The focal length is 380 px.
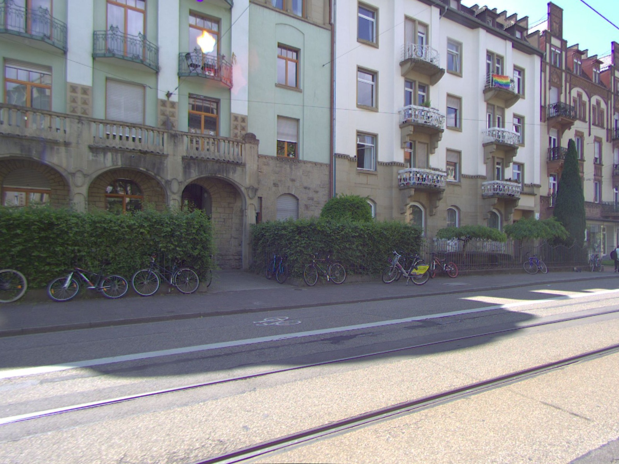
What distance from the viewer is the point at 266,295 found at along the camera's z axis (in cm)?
988

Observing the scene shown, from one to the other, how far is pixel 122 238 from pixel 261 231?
578cm

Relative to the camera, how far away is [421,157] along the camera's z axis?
77.7 ft

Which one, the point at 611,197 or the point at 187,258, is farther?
the point at 611,197

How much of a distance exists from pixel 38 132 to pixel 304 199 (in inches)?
445

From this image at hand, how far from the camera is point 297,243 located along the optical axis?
40.2 ft

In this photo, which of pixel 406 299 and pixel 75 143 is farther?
pixel 75 143

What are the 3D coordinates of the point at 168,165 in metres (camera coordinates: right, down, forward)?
(-5.21, -2.34, 13.88)

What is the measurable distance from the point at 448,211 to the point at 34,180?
76.2 ft

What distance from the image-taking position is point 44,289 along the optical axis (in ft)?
27.6

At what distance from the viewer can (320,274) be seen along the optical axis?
1257 cm

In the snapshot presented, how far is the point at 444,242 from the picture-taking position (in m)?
25.2

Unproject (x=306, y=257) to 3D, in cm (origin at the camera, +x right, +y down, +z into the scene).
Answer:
(-10, 81, 1248)

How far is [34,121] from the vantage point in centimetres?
1175

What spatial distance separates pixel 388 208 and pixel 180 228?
1452 centimetres

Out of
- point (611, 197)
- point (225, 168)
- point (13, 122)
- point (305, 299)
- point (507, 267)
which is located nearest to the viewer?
point (305, 299)

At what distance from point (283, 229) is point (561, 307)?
8004 mm

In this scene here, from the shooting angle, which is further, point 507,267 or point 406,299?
point 507,267

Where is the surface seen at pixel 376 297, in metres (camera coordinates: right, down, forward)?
(1.82, 1.71, 10.43)

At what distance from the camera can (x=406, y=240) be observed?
48.2 feet

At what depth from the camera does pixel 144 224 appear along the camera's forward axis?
9727mm

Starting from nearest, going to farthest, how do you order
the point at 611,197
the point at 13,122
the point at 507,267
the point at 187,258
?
the point at 187,258 → the point at 13,122 → the point at 507,267 → the point at 611,197

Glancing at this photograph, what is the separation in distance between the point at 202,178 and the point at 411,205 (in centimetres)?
1374
